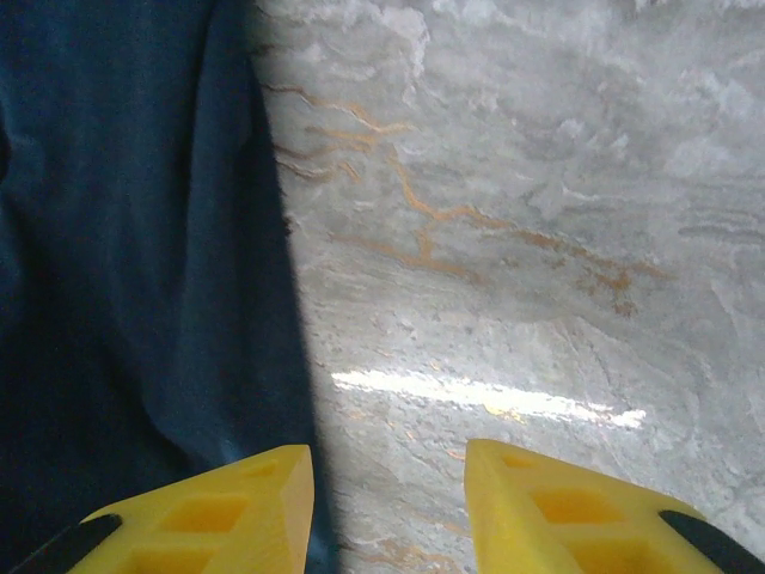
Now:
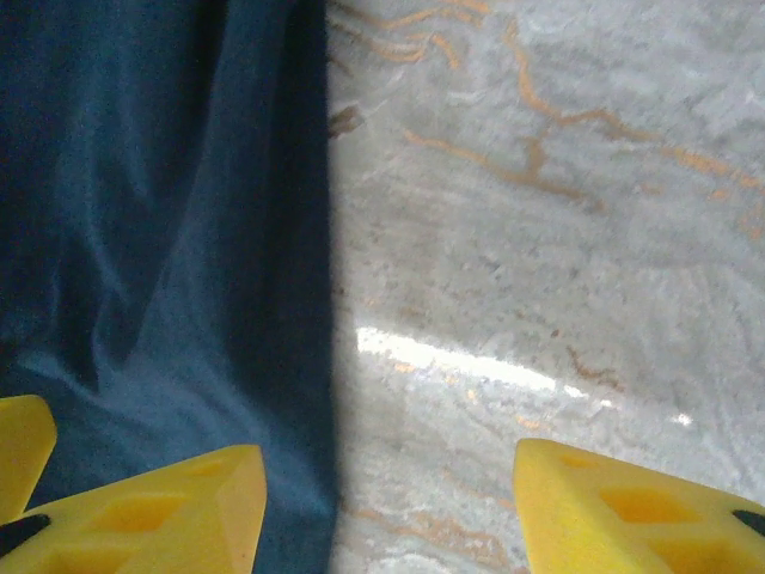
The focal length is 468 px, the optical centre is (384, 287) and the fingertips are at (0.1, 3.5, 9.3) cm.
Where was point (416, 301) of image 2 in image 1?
[357, 362]
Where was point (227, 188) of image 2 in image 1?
[205, 284]
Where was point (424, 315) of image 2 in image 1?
[364, 372]
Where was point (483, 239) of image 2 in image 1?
[398, 310]
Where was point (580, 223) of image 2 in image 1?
[466, 292]
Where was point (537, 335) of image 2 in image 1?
[450, 382]
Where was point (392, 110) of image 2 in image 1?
[317, 217]
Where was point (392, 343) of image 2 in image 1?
[344, 396]
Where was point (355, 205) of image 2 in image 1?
[301, 289]
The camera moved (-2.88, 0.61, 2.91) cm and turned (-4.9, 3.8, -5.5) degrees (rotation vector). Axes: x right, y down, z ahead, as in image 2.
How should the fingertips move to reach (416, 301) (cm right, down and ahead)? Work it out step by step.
Match in image 1: (357, 362)
Lens distortion: small
Corrected for the turn = (357, 362) rotated by (4.9, -3.8, 5.5) degrees = (321, 317)
Parallax in x = 321 - 416 = -95 px
Pixels from centre = 321 - 384 = -63 px
Depth = (focal length · move right - pixels from centre · move ahead) / parallax = (468 · (-2.88) - (-63) · 2.91) / (-95) = (-1347.84 - (-183.33)) / (-95) = -1164.51 / (-95) = 12.3 cm
Right of the camera = (x - centre x) · depth / focal length = (416 - 384) · 12.3 / 468 = 0.8 cm
Down from the camera = (y - centre y) · depth / focal length = (301 - 287) · 12.3 / 468 = 0.4 cm
From the fingertips = (right, down, depth) - fingertips = (0.8, 0.4, 12.3) - (0.1, 3.5, 9.3) = (0.7, -3.1, 3.0) cm
Between the fingers? no
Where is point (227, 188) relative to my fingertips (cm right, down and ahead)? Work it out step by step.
Match in image 1: (205, 284)
Lens distortion: small
Corrected for the turn = (205, 284) rotated by (4.9, -3.8, 5.5) degrees = (170, 224)
Parallax in x = 170 - 227 = -57 px
Pixels from centre = 170 - 384 = -214 px
Depth = (focal length · move right - pixels from centre · move ahead) / parallax = (468 · (-2.88) - (-214) · 2.91) / (-57) = (-1347.84 - (-622.74)) / (-57) = -725.1 / (-57) = 12.7 cm
Right of the camera = (x - centre x) · depth / focal length = (227 - 384) · 12.7 / 468 = -4.3 cm
Down from the camera = (y - centre y) · depth / focal length = (188 - 287) · 12.7 / 468 = -2.7 cm
From the fingertips = (right, down, depth) - fingertips = (-4.3, -2.7, 12.7) - (0.1, 3.5, 9.3) = (-4.4, -6.2, 3.4) cm
Between the fingers? no
